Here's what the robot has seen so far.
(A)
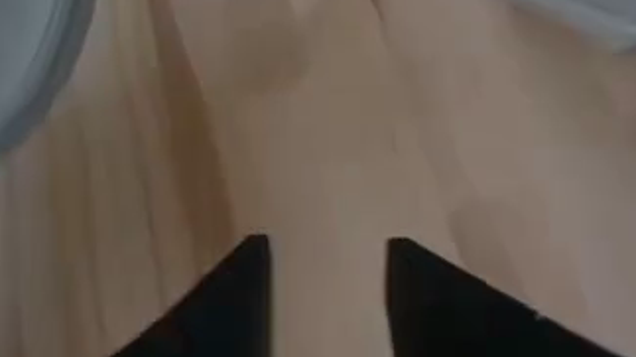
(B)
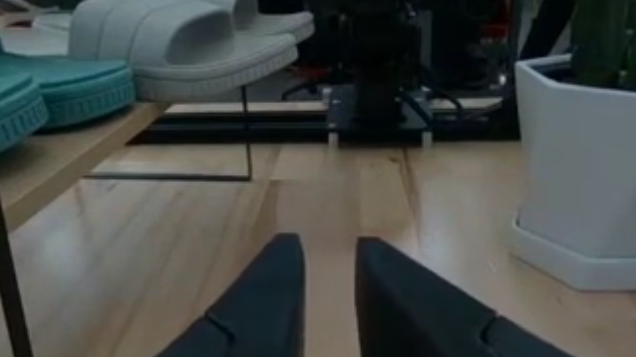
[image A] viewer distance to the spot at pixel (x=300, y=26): 15.1 inches
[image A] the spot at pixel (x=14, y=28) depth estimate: 8.2 inches
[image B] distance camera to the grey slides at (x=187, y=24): 17.3 inches
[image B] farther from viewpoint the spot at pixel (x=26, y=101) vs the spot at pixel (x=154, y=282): The spot at pixel (x=154, y=282)
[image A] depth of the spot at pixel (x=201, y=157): 14.7 inches
